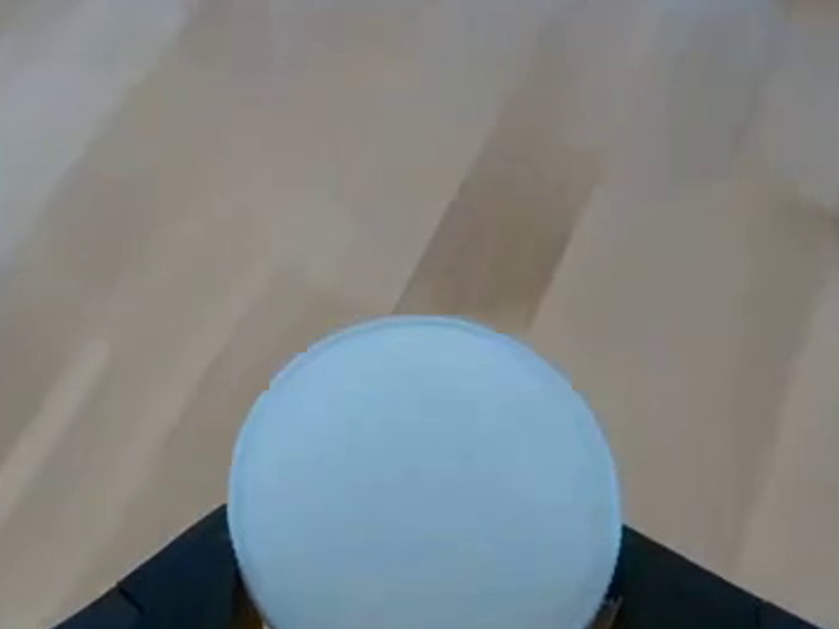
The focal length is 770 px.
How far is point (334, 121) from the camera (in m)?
0.313
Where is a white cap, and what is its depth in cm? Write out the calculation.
Pixel: (426, 526)
Opposite edges: (230, 511), (618, 511)
Size in pixels = 618 - 230 = 388 px
True size ≈ 4.4 cm
Depth = focal length × true size / size in pixels = 770 × 4.4 / 388 = 8.7 cm
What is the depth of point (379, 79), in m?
0.321
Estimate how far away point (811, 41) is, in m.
0.333
